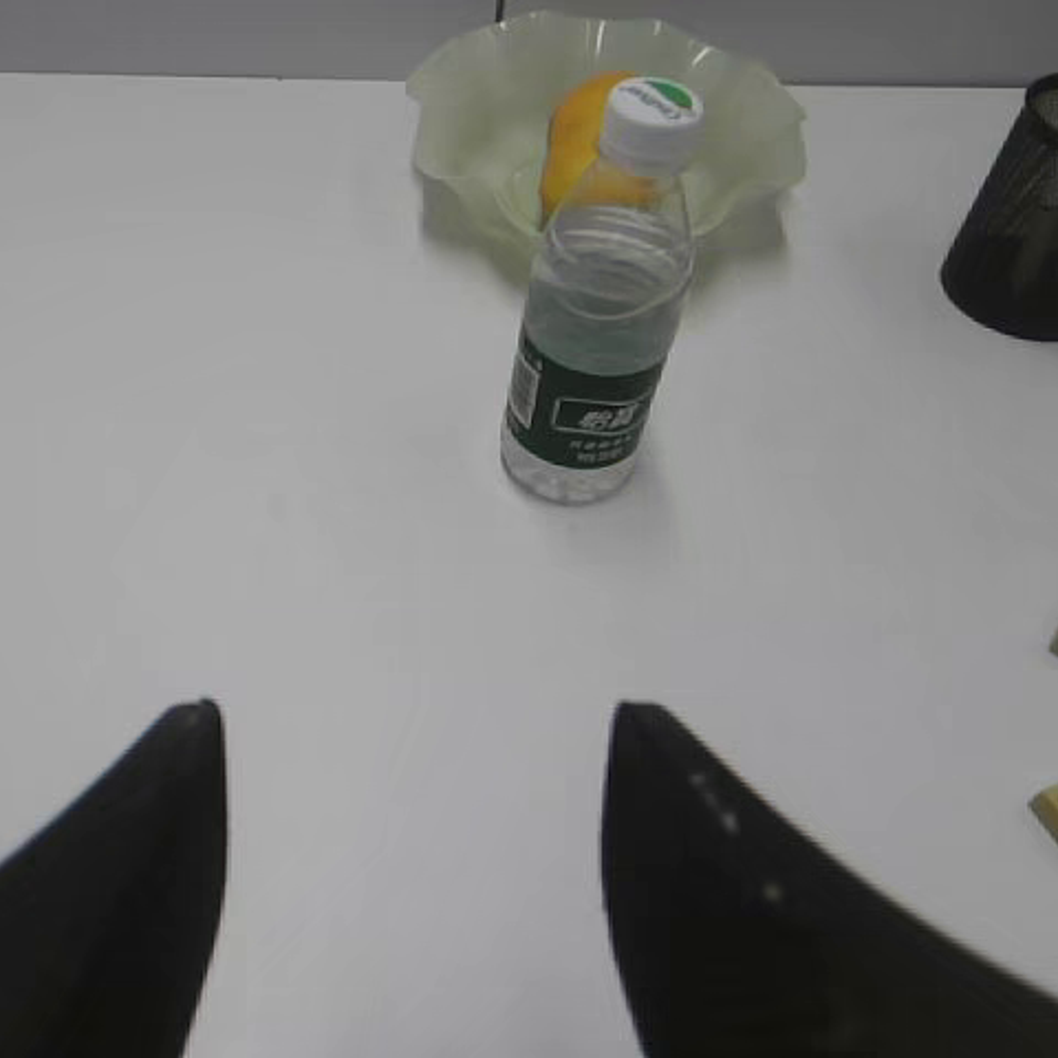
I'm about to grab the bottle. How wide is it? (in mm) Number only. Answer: 55
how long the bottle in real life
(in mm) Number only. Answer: 166
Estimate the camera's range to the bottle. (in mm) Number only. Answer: 373
